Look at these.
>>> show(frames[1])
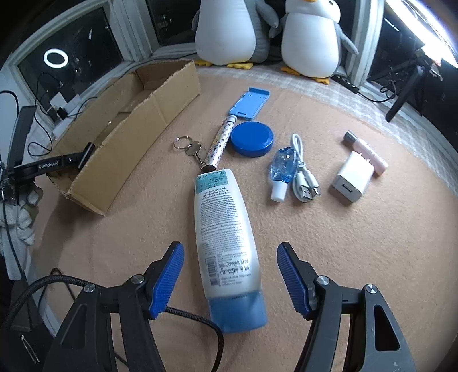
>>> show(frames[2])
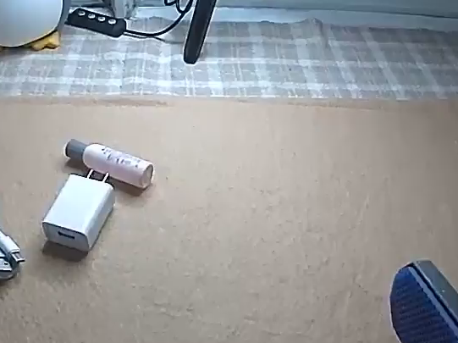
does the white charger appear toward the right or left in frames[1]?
Right
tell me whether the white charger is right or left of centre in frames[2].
Left
